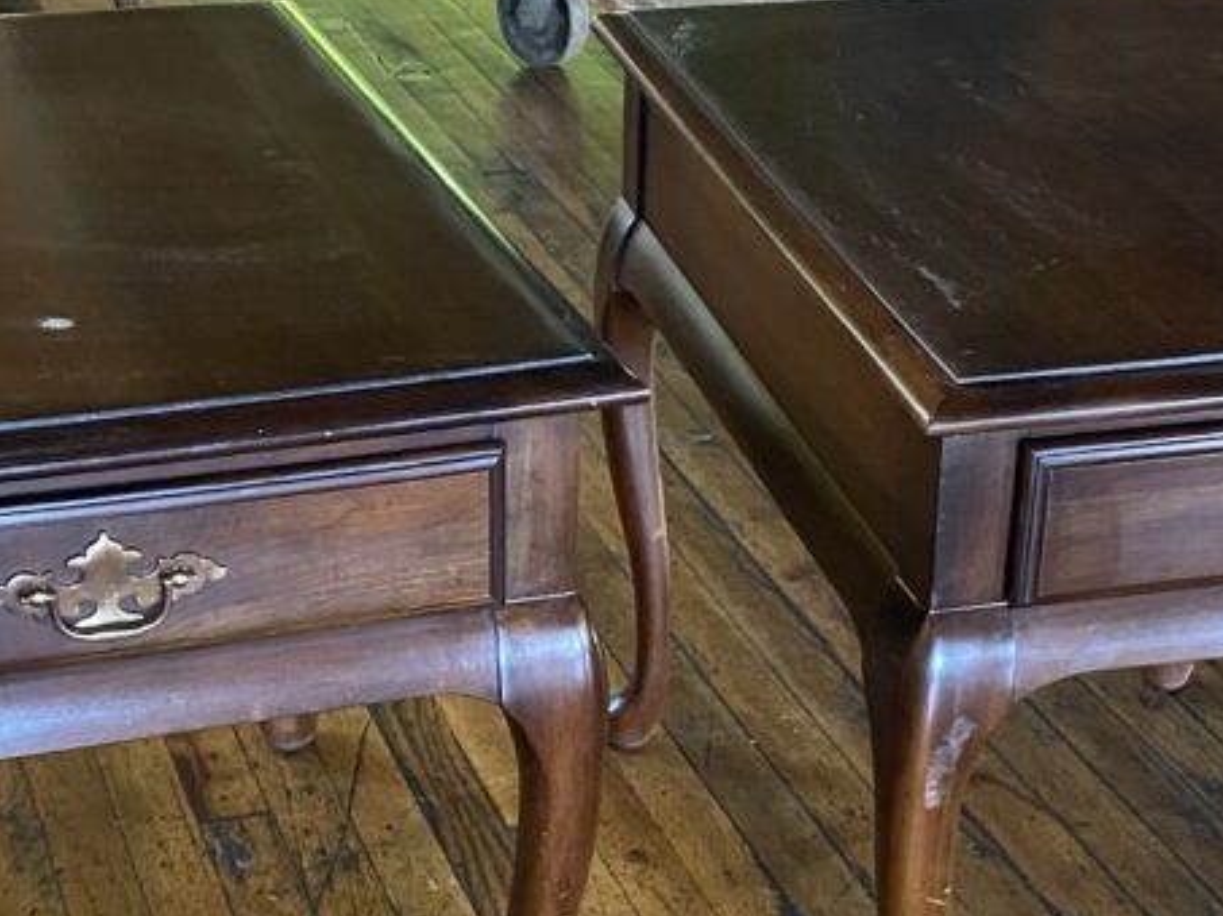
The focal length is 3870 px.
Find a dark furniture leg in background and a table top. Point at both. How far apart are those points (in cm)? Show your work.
Dark furniture leg in background: pixel (635, 495), depth: about 244.6 cm
Table top: pixel (1178, 185), depth: about 212.1 cm
Gap across the image: about 33.7 cm
Depth gap = 244.6 - 212.1 = 32.5 cm
Straight-line distance = sqrt(gap across the image^2 + depth gap^2) = sqrt(33.7^2 + 32.5^2) = 46.8 cm
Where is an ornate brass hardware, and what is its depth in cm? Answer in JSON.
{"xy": [106, 590], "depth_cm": 184.7}
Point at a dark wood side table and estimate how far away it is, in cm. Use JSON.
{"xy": [1183, 393], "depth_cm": 190.4}
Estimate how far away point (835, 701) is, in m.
2.739
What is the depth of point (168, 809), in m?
2.575
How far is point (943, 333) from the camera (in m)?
1.932
